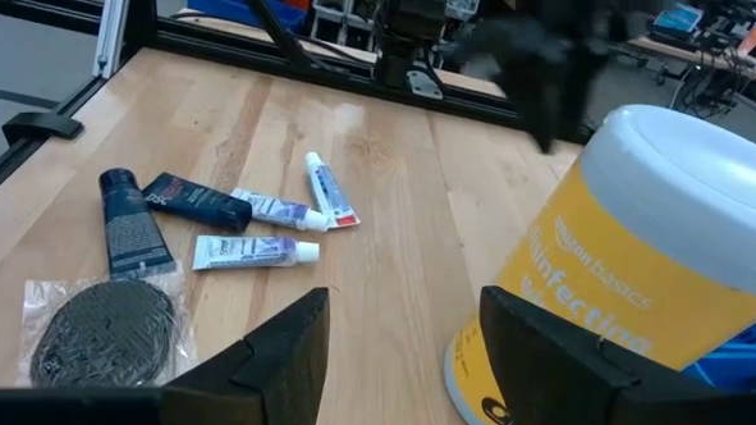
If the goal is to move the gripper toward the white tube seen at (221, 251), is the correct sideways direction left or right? left
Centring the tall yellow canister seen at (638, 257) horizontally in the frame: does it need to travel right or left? left
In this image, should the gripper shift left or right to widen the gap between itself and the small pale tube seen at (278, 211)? right
